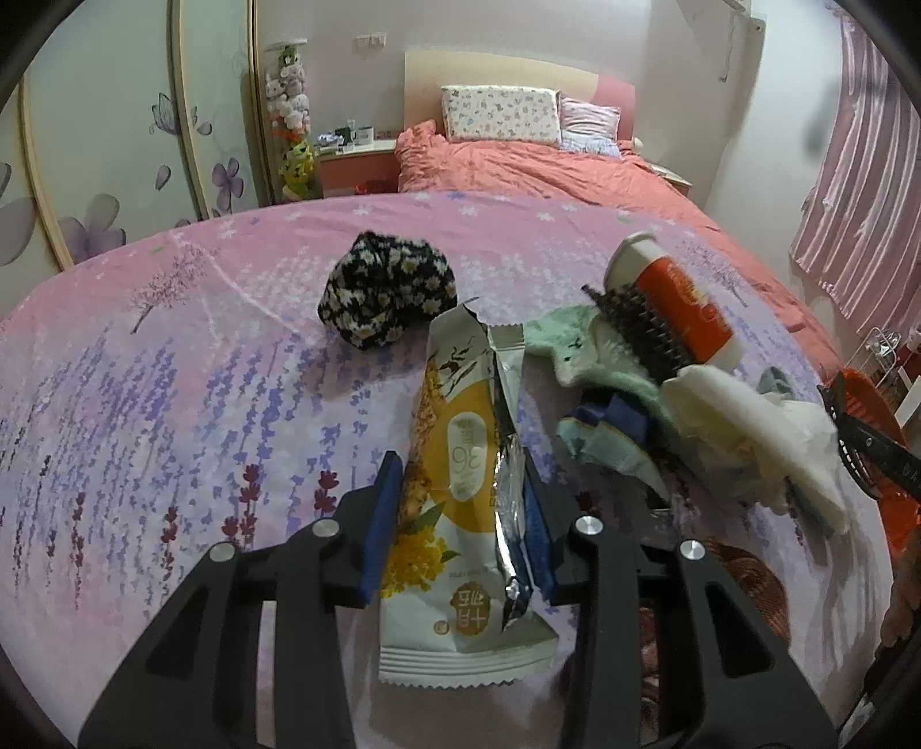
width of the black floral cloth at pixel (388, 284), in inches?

~2.8in.

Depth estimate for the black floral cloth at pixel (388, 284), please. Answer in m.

~0.174m.

